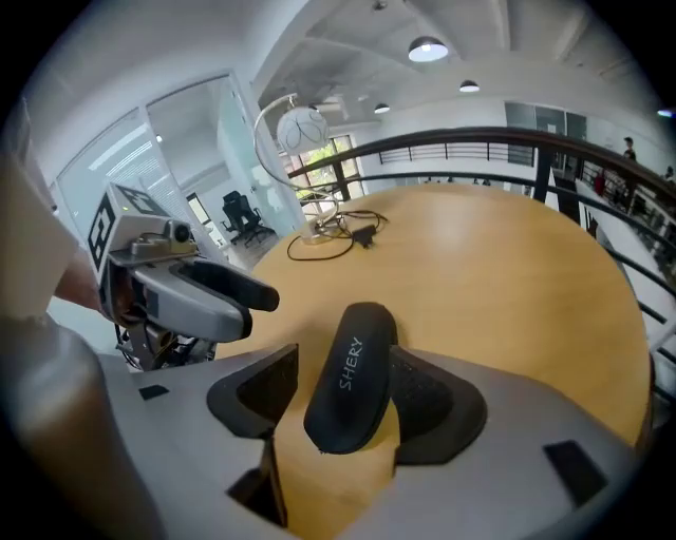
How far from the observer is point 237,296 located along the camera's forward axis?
6.03 inches

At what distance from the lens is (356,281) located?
0.960ft

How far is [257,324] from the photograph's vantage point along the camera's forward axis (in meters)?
0.29

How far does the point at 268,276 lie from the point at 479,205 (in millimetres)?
648

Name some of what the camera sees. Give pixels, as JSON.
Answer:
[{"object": "case", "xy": [354, 374]}]

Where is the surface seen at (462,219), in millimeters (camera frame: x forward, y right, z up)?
(338, 314, 125)

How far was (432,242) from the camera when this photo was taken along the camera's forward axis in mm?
309

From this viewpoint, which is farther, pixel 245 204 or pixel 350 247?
pixel 245 204

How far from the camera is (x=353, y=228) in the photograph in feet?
1.52

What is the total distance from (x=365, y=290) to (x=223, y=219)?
4.41 meters

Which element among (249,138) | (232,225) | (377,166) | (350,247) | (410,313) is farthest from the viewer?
(377,166)

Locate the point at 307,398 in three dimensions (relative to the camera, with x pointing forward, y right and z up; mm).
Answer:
(160, -37, -155)

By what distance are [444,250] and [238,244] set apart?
4276 mm

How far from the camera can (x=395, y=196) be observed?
586 millimetres

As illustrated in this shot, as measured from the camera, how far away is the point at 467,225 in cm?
31.6

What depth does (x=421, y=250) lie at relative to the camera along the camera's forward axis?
30.0cm

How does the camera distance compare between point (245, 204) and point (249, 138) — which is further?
point (245, 204)

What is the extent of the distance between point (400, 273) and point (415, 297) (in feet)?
0.19
